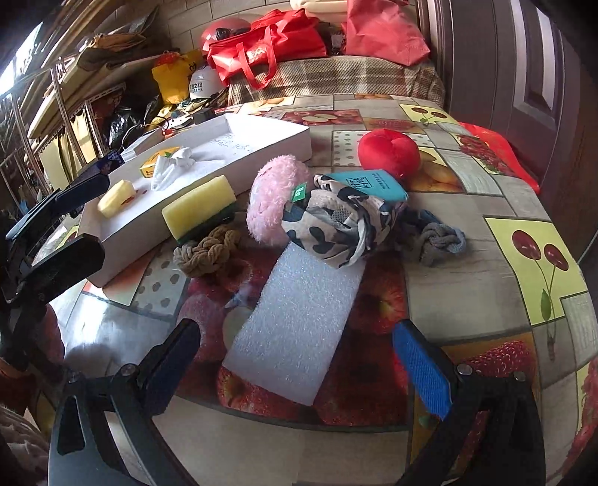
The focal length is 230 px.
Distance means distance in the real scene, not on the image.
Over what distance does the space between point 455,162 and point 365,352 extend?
0.898 feet

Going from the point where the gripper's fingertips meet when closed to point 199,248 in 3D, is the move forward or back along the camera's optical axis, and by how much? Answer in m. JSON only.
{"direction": "forward", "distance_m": 0.023}

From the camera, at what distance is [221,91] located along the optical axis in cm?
75.0

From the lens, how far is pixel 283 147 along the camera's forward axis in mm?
241

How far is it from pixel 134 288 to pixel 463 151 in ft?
1.48

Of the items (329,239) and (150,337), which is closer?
(329,239)

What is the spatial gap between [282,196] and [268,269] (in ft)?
0.17

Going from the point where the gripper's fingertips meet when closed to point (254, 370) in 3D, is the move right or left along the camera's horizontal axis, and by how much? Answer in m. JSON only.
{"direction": "left", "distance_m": 0.023}

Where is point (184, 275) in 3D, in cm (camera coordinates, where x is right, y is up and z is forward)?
(-9.1, -1.8, 17.2)

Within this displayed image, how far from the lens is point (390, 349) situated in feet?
0.38

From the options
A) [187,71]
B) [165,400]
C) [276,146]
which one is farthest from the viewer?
[187,71]

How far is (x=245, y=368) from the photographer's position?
0.11 metres

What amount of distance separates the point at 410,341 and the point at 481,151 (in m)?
0.36

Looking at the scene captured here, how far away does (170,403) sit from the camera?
4.14 inches

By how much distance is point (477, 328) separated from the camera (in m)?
0.11

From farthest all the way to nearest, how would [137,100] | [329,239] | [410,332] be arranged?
1. [137,100]
2. [329,239]
3. [410,332]

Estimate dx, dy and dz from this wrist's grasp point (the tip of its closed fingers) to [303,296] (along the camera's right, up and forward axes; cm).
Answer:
(0.3, 1.3, -0.2)

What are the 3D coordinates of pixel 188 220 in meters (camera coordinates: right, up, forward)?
(-0.080, 0.025, 0.158)

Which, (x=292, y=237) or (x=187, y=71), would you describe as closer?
(x=292, y=237)

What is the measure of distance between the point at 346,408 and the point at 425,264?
107 millimetres

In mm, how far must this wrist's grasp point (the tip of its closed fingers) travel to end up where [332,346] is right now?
27

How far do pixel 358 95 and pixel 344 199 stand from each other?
56.4cm

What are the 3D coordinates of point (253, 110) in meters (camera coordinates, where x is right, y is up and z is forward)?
(-0.112, 0.379, 0.521)

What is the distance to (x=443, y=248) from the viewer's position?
0.13 m

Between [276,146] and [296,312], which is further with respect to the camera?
[276,146]

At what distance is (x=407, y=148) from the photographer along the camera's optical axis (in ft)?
0.62

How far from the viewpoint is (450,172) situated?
22.2cm
